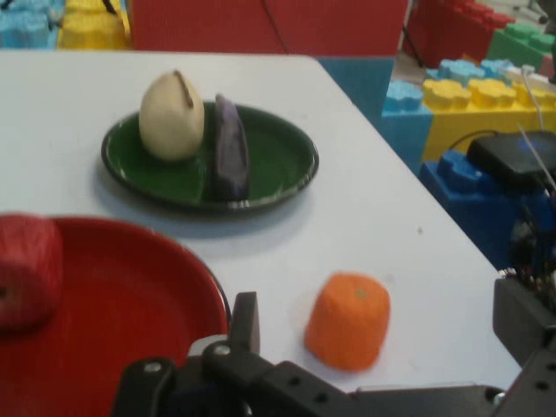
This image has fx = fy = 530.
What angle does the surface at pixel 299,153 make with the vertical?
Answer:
about 38 deg
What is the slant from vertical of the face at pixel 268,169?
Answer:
about 86 deg
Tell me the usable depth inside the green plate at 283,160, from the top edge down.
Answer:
about 3.1 cm
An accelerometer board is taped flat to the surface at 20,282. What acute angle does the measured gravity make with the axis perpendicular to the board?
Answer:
about 86 deg
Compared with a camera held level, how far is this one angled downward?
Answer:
about 35 deg
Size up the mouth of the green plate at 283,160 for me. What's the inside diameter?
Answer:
about 20.5 cm
